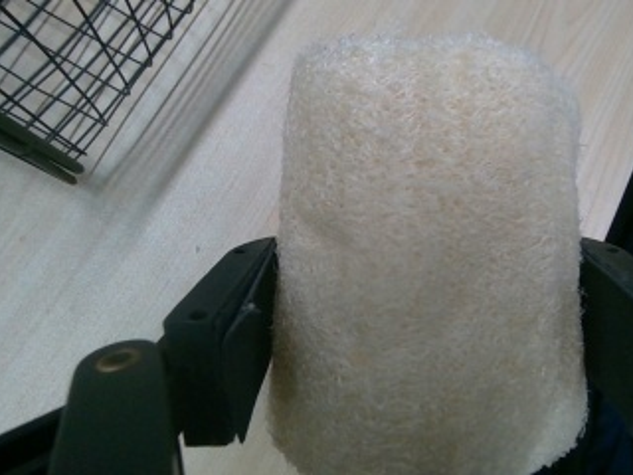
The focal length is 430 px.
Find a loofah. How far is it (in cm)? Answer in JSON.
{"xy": [432, 258], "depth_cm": 7.2}
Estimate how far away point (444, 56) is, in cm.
7.4
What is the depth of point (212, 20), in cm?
16.6
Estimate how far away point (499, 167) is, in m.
0.074
